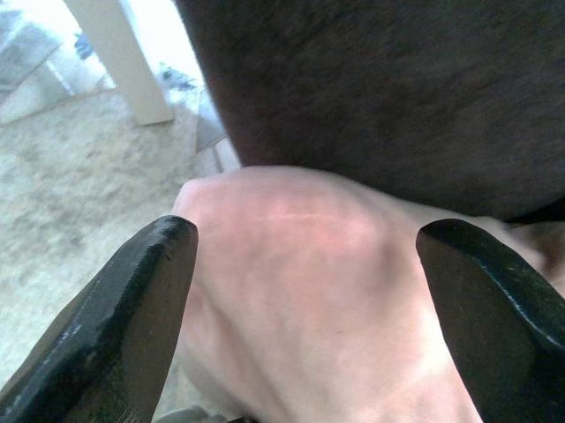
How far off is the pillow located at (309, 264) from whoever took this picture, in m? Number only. 0.113
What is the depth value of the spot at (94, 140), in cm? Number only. 51.2
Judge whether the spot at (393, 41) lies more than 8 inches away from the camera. no
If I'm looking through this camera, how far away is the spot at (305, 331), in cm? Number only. 11.5
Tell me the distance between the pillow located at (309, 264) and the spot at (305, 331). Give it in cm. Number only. 2.2
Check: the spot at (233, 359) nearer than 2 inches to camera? no
